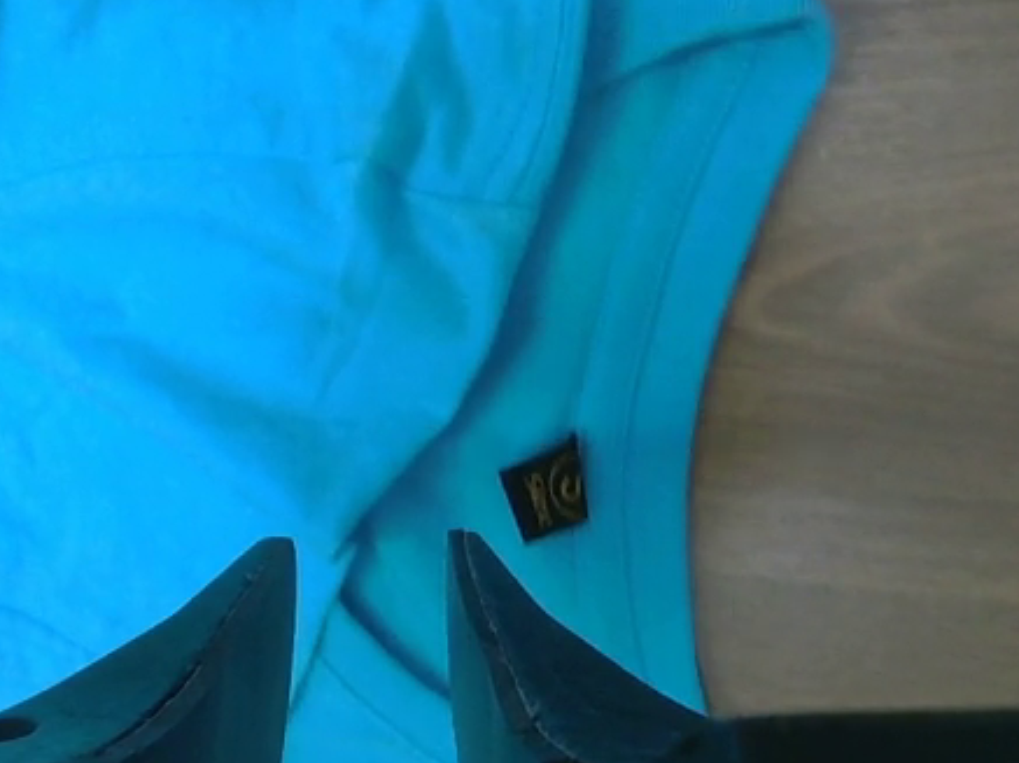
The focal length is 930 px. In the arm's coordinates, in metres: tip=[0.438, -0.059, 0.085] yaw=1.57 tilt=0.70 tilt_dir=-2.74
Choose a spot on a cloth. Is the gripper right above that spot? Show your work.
Cloth: at (113, 253)
Spot straight below the gripper: (456, 467)
Error right in the image ≈ -0.077 m
Error up in the image ≈ 0.045 m
Image right, in the arm's axes = (cos(yaw), sin(yaw)) = (cos(1.57), sin(1.57)) = (0.001, 1.000)
Image up, in the arm's axes = (-sin(yaw), cos(yaw)) = (-1.000, 0.001)
Move = error right × image right + error up × image up = -0.077 × (0.001, 1.000) + 0.045 × (-1.000, 0.001) = (-0.045, -0.077) m
Goal = tip + move = (0.438, -0.059) + (-0.045, -0.077) = (0.393, -0.136) m
Length of the move = √((-0.045)² + (-0.077)²) = 0.089 m
Lined up (within 0.02 m)? 0.089 ≥ 0.02, so no
